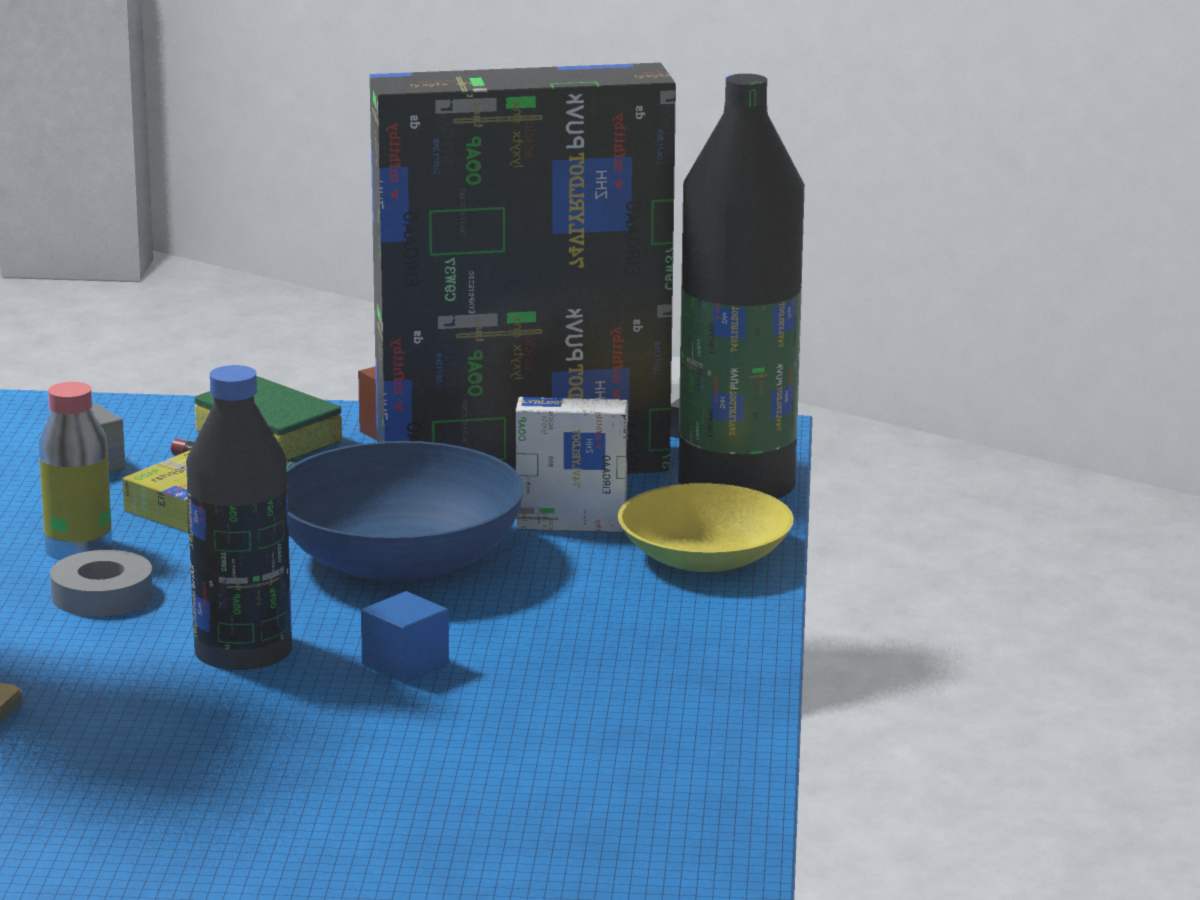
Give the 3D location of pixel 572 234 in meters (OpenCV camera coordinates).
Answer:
(-0.020, -0.157, 2.404)

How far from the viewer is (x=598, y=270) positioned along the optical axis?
7.931 ft

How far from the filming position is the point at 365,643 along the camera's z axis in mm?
2165

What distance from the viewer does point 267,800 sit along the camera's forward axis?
1.998 meters

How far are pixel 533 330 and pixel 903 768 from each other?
161.4 cm

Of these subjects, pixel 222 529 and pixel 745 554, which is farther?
pixel 745 554

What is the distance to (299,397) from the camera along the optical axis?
100.24 inches

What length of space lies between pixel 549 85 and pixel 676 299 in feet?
8.986

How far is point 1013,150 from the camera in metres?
4.689

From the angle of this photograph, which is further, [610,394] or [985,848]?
[985,848]

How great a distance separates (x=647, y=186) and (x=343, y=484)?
309 millimetres

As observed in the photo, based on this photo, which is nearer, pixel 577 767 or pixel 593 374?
pixel 577 767

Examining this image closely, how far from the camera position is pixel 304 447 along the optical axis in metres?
2.509

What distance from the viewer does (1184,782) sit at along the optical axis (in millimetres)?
3887

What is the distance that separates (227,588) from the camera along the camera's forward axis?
7.032ft

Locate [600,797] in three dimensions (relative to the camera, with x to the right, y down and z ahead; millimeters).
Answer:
(0, 211, 2004)

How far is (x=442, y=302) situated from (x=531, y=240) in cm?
7.9

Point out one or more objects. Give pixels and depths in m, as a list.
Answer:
- box (523, 250): 2.402 m
